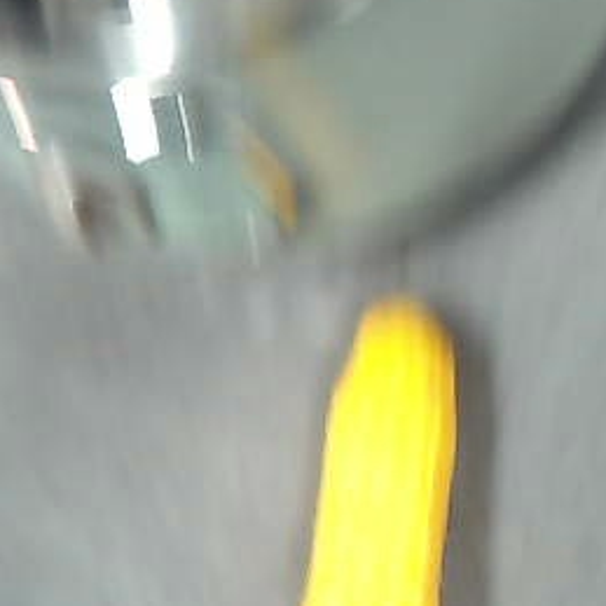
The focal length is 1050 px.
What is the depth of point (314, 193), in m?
0.309
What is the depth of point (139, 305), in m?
0.398
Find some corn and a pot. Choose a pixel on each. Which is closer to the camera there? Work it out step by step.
Corn: pixel (380, 515), depth ≈ 31.0 cm
Pot: pixel (256, 31), depth ≈ 25.0 cm
Compare the depths: 25.0 < 31.0
Closer: pot
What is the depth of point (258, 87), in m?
0.265
